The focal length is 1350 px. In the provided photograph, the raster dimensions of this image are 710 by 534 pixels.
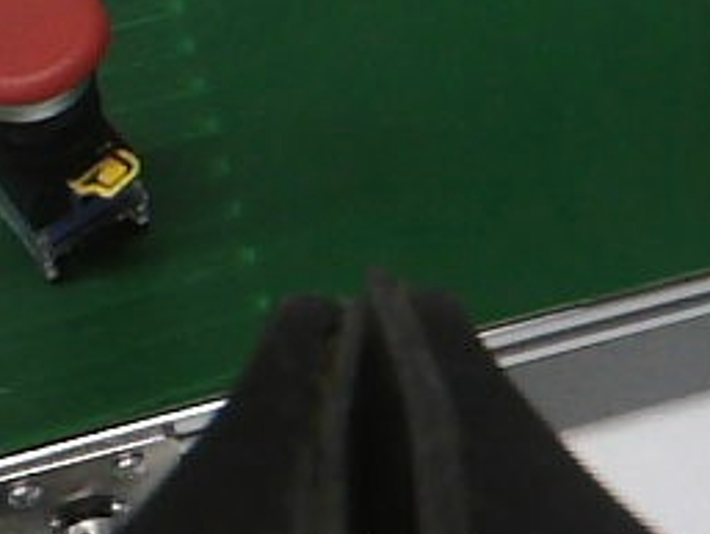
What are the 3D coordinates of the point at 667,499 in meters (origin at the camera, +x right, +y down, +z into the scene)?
(0.086, 0.063, 0.386)

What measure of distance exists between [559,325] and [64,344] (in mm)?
121

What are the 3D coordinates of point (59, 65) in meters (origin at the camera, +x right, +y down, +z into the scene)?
(-0.064, -0.043, 0.288)

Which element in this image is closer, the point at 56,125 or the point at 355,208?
the point at 56,125

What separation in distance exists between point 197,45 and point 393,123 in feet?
0.20

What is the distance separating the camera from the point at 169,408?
32.7 centimetres

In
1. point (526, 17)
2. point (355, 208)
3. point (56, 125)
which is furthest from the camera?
point (526, 17)

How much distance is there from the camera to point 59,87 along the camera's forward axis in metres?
0.29

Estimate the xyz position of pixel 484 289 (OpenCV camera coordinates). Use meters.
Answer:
(0.032, 0.005, 0.342)

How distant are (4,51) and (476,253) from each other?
129 millimetres

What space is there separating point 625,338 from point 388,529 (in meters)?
0.26

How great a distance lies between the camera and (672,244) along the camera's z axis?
0.35 meters

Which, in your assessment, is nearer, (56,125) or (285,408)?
(285,408)

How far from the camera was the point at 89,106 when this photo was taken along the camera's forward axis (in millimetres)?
309

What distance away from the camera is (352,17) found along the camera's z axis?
1.278ft

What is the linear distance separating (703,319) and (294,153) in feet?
0.38

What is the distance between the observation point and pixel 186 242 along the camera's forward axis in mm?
350

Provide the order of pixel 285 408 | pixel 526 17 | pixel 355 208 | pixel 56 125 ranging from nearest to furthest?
pixel 285 408 < pixel 56 125 < pixel 355 208 < pixel 526 17

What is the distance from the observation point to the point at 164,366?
33.2 centimetres

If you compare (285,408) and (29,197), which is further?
(29,197)

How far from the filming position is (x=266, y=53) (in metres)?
0.38

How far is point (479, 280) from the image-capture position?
343 mm
